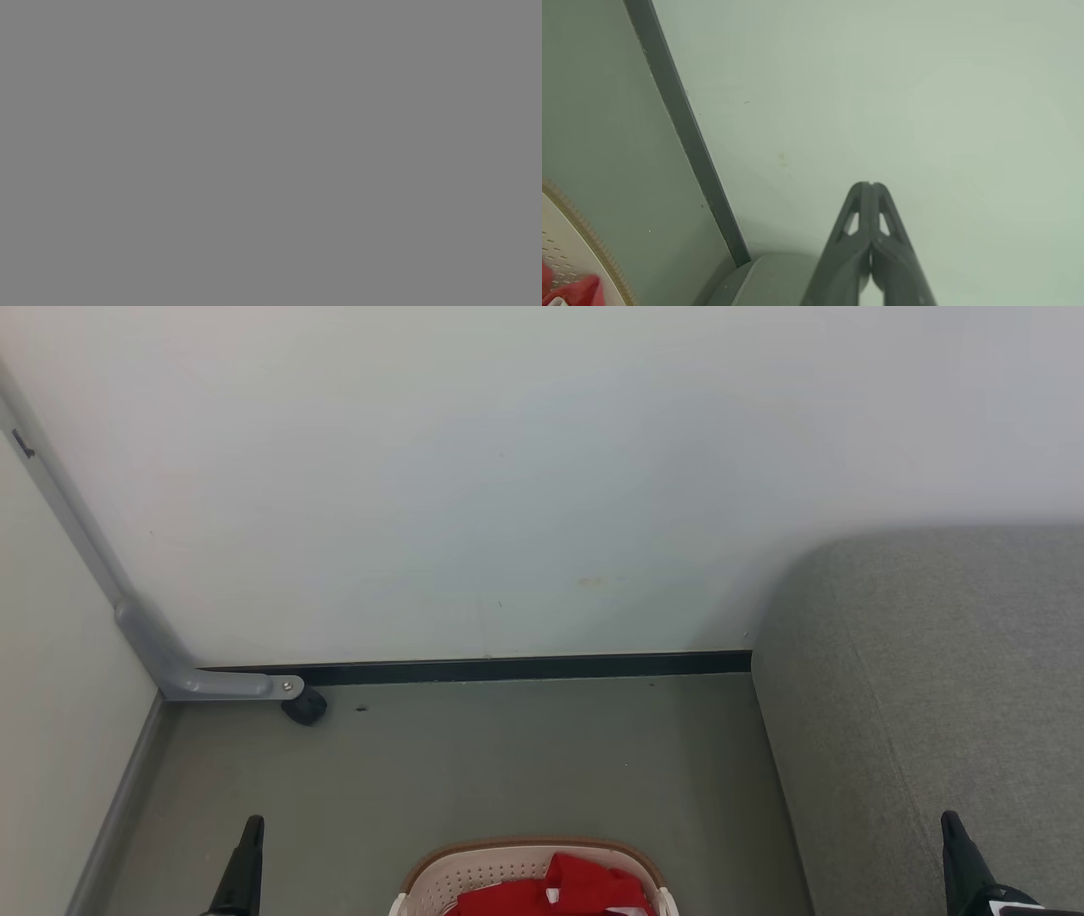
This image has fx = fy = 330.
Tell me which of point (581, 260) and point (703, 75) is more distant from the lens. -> point (703, 75)
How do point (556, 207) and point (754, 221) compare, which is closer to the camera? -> point (556, 207)
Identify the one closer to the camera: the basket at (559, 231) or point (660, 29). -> the basket at (559, 231)
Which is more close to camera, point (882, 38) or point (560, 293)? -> point (560, 293)
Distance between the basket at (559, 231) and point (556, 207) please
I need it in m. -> 0.035 m
